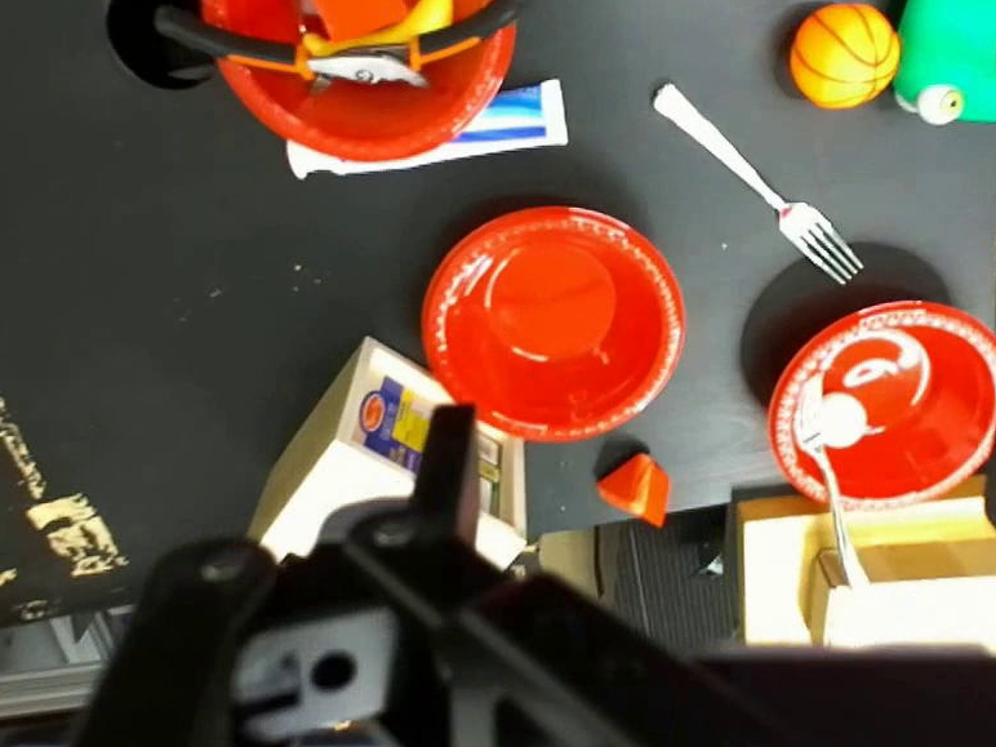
line length the red bowl seen at <552, 303> to the fork seen at <805, 226>:
18.7 cm.
the red bowl seen at <552, 303> breadth:
17.6 cm.
deeper object, the fork seen at <805, 226> vs the orange ball:
The fork.
the red bowl seen at <552, 303> range from camera:
68.4 cm.
